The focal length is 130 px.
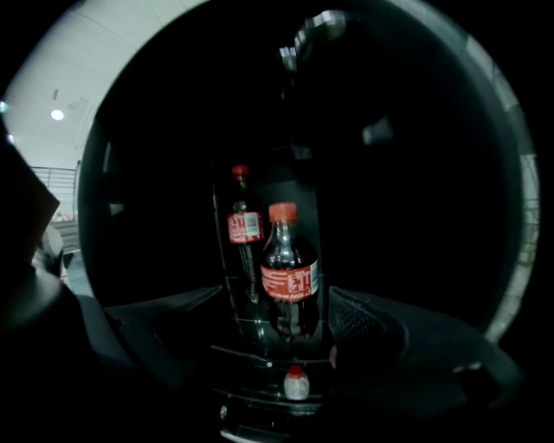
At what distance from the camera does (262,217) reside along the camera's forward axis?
0.682 ft

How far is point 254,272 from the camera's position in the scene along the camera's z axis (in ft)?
0.663

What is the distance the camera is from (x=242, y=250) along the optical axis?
19.8 cm

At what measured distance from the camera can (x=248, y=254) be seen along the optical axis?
19.8 cm

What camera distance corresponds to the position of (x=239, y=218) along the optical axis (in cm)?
18.7

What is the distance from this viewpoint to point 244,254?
19.8 cm

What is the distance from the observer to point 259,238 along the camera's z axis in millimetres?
197
